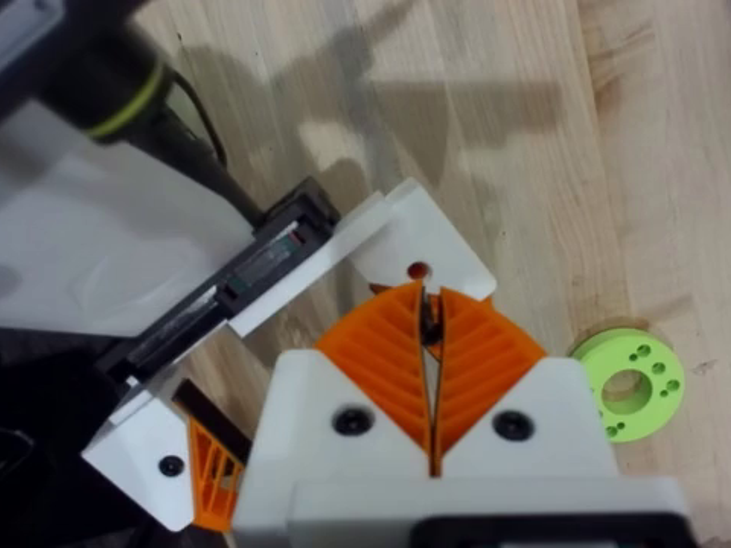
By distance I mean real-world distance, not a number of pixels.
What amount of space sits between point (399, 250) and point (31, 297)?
0.119 m

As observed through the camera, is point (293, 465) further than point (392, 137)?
No

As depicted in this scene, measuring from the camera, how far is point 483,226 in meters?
0.383

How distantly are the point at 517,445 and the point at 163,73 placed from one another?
9.8 centimetres

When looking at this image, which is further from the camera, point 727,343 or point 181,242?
point 727,343

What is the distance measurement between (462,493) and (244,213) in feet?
0.465

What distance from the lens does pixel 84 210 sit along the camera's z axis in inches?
5.50

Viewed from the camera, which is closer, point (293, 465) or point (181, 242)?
point (293, 465)

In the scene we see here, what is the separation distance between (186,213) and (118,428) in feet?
0.362

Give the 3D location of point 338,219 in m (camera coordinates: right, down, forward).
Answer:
(-0.010, -0.021, 0.218)

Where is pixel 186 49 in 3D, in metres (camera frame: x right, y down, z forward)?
(-0.111, -0.141, 0.358)

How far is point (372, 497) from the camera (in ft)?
0.325

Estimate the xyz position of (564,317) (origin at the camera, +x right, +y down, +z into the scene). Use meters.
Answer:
(0.147, 0.032, 0.400)

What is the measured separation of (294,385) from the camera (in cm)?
13.1

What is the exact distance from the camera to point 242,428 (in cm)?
44.3

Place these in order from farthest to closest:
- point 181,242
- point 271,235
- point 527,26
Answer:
point 527,26 > point 271,235 > point 181,242

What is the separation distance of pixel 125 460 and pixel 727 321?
1.316 ft

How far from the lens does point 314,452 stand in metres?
0.113

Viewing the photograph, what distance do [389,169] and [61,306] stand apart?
0.816 ft

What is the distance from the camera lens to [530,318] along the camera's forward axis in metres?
0.402

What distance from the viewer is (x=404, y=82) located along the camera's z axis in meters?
0.357

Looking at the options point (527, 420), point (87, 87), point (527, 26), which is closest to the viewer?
point (87, 87)

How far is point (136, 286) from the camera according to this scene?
0.176 meters
